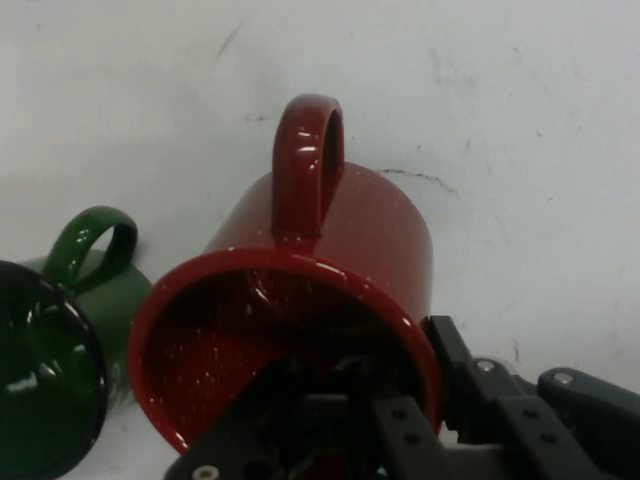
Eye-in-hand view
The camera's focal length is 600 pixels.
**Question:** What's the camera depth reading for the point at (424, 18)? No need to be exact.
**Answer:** 27 cm from the camera.

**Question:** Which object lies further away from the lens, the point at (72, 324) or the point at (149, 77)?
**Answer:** Looks like the point at (149, 77).

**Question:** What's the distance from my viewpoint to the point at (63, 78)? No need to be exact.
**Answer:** Roughly 30 cm.

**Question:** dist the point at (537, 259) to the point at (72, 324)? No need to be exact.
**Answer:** Approximately 20 cm.

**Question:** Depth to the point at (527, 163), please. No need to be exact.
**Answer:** About 27 cm from the camera.

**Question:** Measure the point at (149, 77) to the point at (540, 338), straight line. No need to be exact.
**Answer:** approx 22 cm

